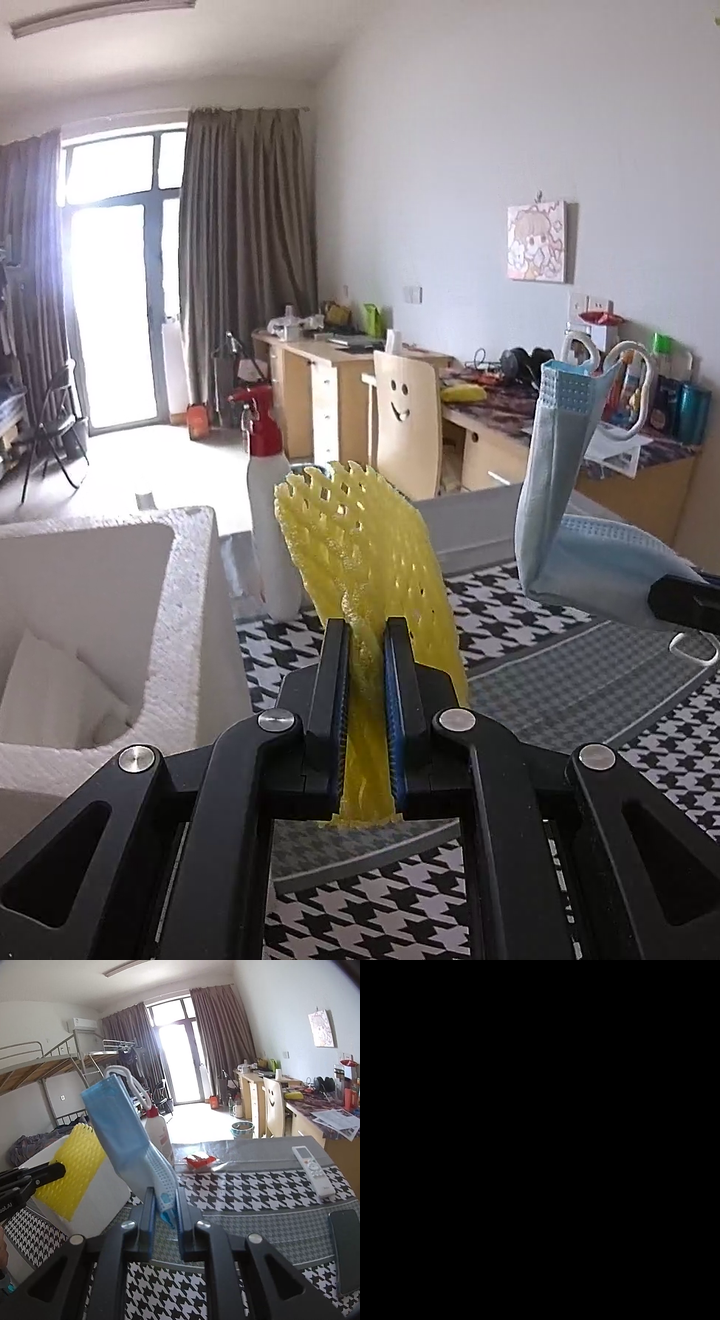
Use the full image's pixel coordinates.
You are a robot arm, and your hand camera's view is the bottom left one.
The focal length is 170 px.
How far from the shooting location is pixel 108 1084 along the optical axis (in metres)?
0.115

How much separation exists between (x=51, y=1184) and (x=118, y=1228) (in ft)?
0.457

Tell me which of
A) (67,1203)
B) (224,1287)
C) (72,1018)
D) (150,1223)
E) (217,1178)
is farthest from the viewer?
(72,1018)

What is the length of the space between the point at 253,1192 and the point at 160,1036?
13.402 feet

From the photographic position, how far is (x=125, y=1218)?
0.305 meters

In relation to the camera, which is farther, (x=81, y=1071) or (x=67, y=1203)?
(x=81, y=1071)

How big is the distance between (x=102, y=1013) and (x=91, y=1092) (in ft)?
15.742

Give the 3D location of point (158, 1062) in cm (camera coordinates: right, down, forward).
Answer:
(-45.7, -175.9, 356.5)

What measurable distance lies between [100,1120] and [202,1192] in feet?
0.930

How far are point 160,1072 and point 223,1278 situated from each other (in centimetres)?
396.9

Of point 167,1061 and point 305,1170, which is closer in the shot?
point 305,1170

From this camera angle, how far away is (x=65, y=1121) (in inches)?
92.48

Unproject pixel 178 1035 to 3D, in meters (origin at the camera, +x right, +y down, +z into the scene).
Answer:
(0.008, -2.404, 3.401)

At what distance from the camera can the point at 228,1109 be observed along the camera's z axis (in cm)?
319.7

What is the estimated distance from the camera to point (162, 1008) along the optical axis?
3.133m

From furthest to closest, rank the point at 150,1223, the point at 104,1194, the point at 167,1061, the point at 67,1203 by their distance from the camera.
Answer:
the point at 167,1061, the point at 104,1194, the point at 67,1203, the point at 150,1223

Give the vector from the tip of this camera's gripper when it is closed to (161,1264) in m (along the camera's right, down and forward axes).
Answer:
(-0.014, 0.146, 0.080)

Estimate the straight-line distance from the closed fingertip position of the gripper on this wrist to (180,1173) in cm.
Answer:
29.4

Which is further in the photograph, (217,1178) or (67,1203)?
(217,1178)

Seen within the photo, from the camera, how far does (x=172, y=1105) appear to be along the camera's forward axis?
143.44 inches

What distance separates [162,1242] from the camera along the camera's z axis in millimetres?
247

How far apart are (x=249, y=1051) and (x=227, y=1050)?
480 mm

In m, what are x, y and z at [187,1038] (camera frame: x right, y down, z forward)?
(0.225, -2.323, 3.394)

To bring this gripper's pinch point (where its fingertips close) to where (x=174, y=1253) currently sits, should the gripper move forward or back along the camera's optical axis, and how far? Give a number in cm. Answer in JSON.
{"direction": "forward", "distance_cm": 9.7}

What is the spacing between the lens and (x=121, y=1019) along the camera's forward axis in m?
3.168

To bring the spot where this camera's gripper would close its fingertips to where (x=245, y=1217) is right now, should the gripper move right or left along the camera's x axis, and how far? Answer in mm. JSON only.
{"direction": "right", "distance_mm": 129}

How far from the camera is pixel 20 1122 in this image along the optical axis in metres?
1.594
